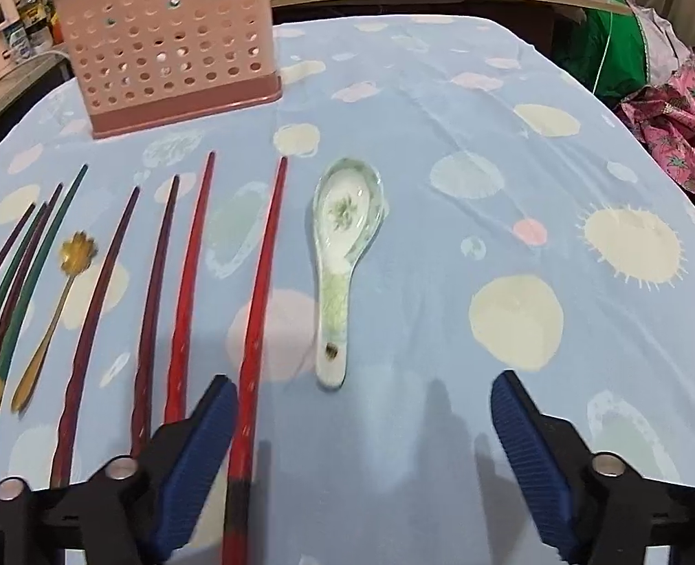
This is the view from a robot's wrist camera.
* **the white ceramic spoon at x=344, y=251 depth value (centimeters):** 21.2
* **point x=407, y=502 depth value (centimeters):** 13.3
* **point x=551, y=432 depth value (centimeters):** 8.3
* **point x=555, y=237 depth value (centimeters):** 20.8
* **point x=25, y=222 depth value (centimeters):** 26.5
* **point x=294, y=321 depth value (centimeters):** 18.8
